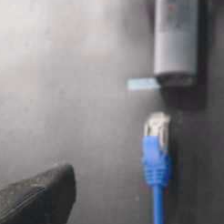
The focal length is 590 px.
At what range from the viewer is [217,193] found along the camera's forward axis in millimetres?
288

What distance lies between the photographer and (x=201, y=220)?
0.284m

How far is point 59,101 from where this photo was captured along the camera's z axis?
316mm

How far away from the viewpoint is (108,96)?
1.030 feet

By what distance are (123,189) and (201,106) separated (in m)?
0.060

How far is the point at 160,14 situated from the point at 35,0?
0.247 ft

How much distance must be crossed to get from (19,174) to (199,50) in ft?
0.376

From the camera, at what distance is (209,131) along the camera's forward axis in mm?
300

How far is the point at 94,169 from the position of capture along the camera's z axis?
11.82 inches

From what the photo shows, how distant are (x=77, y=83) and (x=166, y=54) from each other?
0.050m

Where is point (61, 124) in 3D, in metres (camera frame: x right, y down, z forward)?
(-0.026, 0.006, 0.311)

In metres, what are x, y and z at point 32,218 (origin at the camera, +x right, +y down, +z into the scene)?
(-0.017, 0.022, 0.125)

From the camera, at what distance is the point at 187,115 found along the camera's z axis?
0.304 m

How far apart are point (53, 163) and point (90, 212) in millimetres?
32

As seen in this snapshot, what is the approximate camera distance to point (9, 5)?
34.1 cm

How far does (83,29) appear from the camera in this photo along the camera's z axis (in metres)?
0.330

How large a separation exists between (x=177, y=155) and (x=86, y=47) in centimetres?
7.9

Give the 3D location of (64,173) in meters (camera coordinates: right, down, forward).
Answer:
(-0.012, 0.016, 0.151)
